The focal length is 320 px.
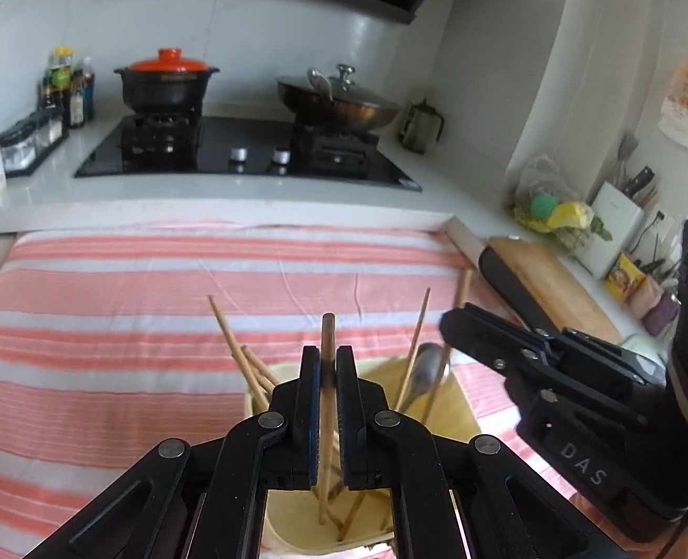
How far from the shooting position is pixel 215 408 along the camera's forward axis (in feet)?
0.926

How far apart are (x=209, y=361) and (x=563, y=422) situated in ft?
1.071

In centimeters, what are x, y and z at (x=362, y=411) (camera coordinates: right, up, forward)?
(0.5, -3.6, 8.2)

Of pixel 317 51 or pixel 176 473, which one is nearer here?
pixel 176 473

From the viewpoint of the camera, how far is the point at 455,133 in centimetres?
92.0

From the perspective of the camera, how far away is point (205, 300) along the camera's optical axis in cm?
37.9

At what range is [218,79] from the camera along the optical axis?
2.558 ft

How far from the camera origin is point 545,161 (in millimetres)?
739

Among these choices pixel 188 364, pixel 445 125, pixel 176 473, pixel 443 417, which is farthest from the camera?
pixel 445 125

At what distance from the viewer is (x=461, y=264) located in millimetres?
627

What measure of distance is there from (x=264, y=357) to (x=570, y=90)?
1015 millimetres

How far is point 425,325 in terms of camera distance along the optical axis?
460 millimetres

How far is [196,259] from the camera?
16.92 inches

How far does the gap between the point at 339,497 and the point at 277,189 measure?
1.561 feet

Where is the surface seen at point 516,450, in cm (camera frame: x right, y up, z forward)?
(21.5, -20.9, 31.5)

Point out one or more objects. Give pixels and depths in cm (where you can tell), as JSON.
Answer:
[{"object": "wooden cutting board", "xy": [551, 283], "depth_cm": 53.1}, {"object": "stove", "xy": [248, 152]}, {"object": "metal spoon", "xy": [423, 372], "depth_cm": 23.8}, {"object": "chopstick", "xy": [327, 387]}, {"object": "cream utensil holder", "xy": [452, 403], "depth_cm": 22.5}]

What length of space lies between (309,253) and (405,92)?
33.47 inches

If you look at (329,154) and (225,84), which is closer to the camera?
(329,154)
